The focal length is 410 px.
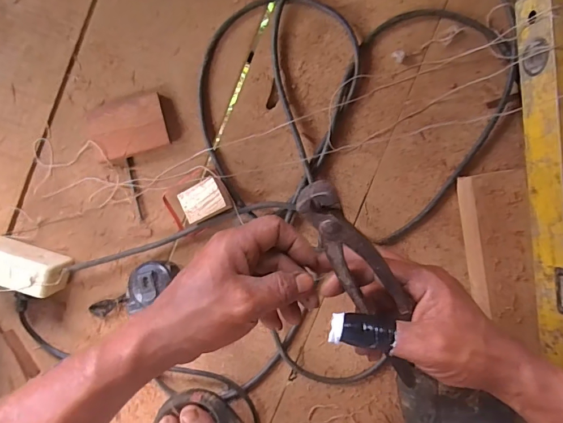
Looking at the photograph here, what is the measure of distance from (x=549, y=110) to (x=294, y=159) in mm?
268

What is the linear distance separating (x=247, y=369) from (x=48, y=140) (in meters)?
0.375

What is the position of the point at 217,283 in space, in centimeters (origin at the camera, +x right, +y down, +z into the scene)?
(-4.5, 5.1, 28.6)

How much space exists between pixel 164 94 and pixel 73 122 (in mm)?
117

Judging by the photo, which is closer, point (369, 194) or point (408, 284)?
point (408, 284)

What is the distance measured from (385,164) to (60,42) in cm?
41.8

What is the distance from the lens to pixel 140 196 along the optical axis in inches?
19.69

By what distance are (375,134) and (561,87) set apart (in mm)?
185

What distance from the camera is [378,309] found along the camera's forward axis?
34.3cm

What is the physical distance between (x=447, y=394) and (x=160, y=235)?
0.379 meters

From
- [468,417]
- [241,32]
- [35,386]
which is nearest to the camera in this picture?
[35,386]

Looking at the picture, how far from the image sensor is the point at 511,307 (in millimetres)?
452

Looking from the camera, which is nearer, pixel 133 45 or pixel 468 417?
pixel 468 417

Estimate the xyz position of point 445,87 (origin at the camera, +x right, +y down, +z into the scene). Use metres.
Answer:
(0.192, -0.145, 0.477)

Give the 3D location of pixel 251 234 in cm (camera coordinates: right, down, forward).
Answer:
(-2.3, 1.8, 31.1)

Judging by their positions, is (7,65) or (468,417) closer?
(468,417)

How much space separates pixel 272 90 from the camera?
489 millimetres

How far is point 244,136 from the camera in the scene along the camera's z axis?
494 mm

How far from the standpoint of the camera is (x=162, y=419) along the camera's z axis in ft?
1.585

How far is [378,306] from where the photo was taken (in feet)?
1.126

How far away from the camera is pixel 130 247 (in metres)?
0.507

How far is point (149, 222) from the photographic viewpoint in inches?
19.92

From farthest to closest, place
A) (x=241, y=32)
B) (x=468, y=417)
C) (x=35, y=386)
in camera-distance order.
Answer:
(x=241, y=32) > (x=468, y=417) > (x=35, y=386)
